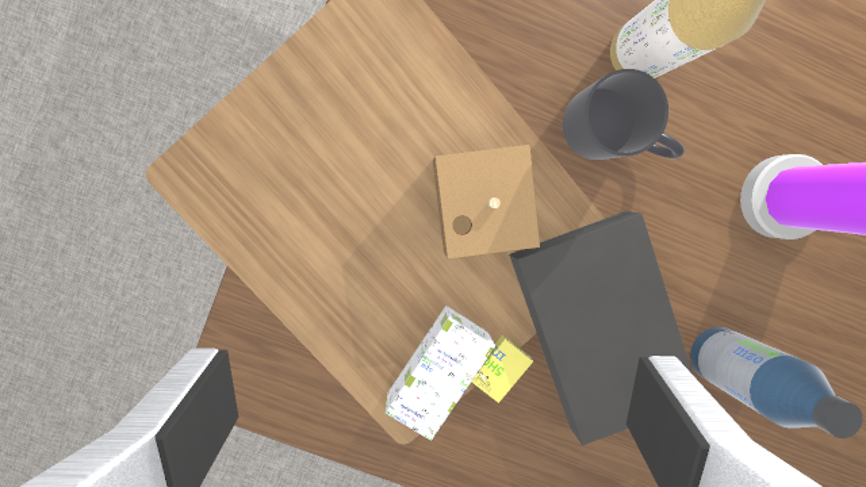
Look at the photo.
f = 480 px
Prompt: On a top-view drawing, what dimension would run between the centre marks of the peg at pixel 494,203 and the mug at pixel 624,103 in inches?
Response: 5.7

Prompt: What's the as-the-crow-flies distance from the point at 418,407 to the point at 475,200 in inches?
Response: 8.4

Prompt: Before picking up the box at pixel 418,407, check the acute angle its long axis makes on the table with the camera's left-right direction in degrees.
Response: 57

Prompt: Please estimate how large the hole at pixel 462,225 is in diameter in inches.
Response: 0.7

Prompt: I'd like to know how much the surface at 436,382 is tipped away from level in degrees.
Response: 0

